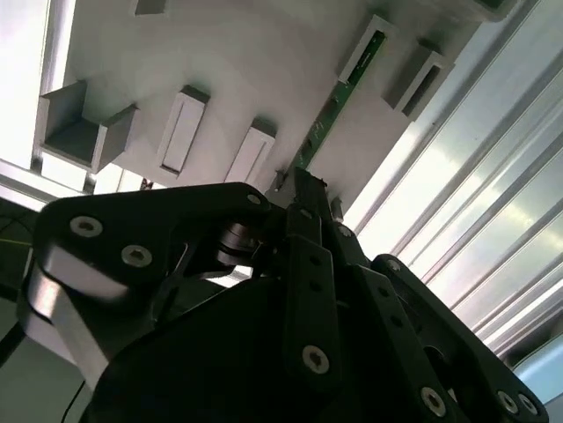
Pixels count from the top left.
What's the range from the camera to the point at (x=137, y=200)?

about 0.089 m

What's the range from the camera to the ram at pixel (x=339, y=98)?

about 0.201 m

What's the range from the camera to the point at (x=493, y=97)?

about 0.218 m

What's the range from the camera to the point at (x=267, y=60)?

about 0.206 m

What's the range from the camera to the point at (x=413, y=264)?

about 0.290 m

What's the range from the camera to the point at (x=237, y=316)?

about 0.075 m

